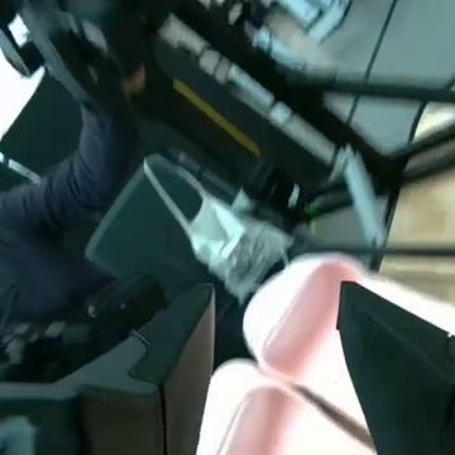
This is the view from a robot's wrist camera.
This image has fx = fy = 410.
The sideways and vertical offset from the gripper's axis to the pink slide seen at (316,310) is 4.6 centimetres to the right and 9.7 centimetres down.
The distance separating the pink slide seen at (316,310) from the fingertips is 18.8 centimetres.
